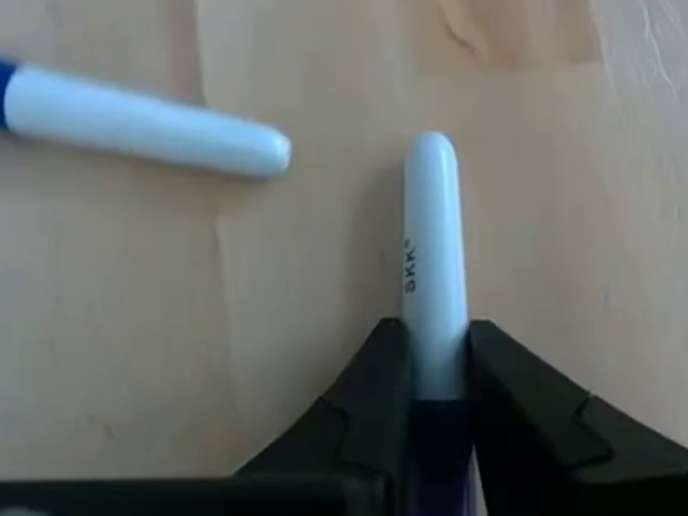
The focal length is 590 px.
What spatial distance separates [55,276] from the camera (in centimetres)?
9.6

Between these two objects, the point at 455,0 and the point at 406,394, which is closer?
the point at 406,394

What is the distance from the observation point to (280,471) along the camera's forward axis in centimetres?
5.9

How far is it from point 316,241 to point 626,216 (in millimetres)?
54

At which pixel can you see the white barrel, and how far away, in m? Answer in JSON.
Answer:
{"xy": [433, 358], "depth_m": 0.088}

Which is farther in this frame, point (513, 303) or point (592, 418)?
point (513, 303)

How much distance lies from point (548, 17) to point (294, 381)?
8.0 centimetres

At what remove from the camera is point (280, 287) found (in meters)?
0.097

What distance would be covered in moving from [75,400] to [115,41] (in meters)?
0.060

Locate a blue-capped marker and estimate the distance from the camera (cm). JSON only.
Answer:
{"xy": [50, 103], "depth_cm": 9.5}

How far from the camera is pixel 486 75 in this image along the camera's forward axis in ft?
0.346

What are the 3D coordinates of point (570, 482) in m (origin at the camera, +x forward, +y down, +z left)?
(0.058, 0.022, -0.023)

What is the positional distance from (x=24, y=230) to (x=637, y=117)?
106 mm

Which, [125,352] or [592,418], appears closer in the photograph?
[592,418]

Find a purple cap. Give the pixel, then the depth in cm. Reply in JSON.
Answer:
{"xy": [438, 495], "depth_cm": 8.6}

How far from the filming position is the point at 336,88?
0.104m

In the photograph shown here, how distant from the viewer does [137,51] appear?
0.342 ft

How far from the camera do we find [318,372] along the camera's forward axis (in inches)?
3.71

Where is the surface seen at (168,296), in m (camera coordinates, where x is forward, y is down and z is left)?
(0.096, 0.006, 0.027)

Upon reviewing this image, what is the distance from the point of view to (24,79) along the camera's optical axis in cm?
9.6
